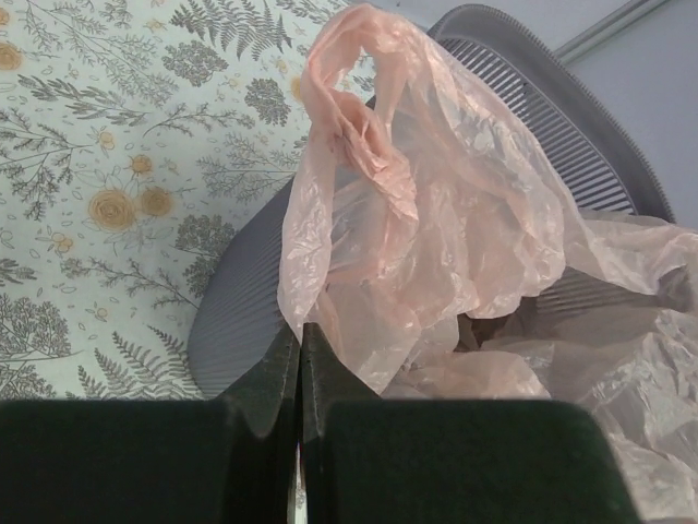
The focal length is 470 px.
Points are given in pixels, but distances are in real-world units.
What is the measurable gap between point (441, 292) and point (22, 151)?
37.9 centimetres

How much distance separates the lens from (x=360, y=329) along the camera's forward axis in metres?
0.16

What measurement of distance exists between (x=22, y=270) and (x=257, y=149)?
264 millimetres

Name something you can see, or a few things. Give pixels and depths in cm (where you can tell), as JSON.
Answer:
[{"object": "bin", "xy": [566, 120], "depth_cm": 33.0}, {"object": "film", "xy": [413, 207]}]

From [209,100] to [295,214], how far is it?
411 mm

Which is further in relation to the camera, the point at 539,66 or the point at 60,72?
the point at 60,72

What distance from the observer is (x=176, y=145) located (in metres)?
0.46

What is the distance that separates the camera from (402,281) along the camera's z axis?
6.63 inches

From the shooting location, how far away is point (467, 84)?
15.2 cm

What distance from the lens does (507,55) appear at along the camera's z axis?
297 mm

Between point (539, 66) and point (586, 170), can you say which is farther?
point (586, 170)

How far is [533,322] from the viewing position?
334 mm

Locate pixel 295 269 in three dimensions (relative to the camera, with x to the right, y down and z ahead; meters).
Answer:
(-0.016, 0.002, 0.139)

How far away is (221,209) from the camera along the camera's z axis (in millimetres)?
467

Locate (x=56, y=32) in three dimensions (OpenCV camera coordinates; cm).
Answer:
(-27.2, -21.4, 41.3)

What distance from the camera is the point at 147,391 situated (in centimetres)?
37.9

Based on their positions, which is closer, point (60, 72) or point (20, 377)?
point (20, 377)

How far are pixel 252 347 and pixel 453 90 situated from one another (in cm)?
20.5
